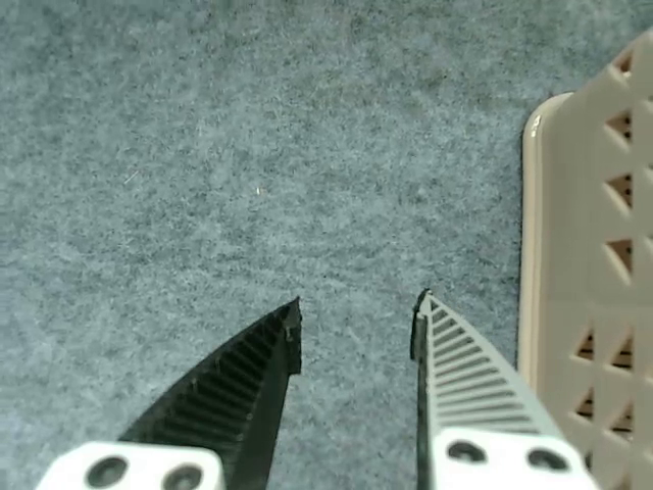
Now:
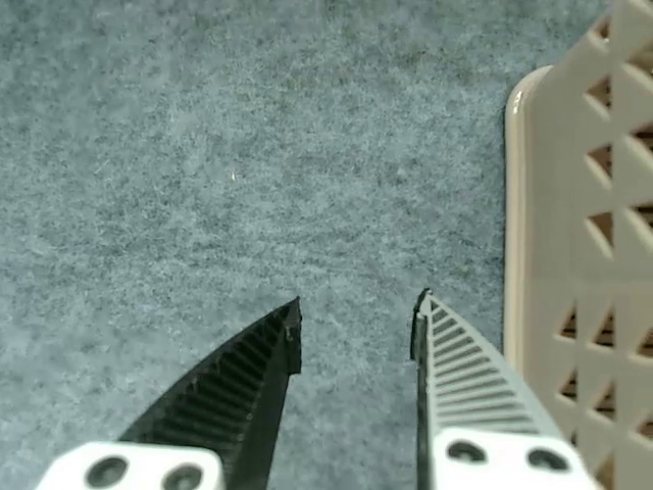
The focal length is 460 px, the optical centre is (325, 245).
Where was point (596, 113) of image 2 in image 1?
[615, 144]
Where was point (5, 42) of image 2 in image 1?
[40, 54]
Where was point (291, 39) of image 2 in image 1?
[317, 60]
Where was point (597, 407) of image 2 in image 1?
[613, 427]
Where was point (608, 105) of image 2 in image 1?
[628, 137]
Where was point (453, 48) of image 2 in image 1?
[473, 73]
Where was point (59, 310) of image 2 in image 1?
[85, 316]
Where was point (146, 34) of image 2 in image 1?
[177, 51]
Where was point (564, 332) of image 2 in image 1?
[581, 352]
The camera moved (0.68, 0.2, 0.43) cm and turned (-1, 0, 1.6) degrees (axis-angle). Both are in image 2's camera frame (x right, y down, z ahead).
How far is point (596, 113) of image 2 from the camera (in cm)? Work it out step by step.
Same point in image 1: (615, 144)
Lens distortion: small
Corrected for the turn = (615, 144) rotated by (1, 0, -1.6) degrees = (613, 127)
Disparity in x = 613 − 596 = 17 px
Pixels from centre = 613 − 325 = 288 px
Depth = (focal length × move right − pixels from centre × move ahead) / disparity = (460 × 0.68 − 288 × 0.43) / 17 = (312.8 − 123.84) / 17 = 188.96 / 17 = 11.1 cm
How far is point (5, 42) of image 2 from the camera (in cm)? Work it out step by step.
Same point in image 1: (40, 54)
Lens distortion: small
Corrected for the turn = (40, 54) rotated by (1, 0, -1.6) degrees = (33, 53)
Disparity in x = 33 − 5 = 28 px
Pixels from centre = 33 − 325 = -292 px
Depth = (focal length × move right − pixels from centre × move ahead) / disparity = (460 × 0.68 − (-292) × 0.43) / 28 = (312.8 − (-125.56)) / 28 = 438.36 / 28 = 15.7 cm
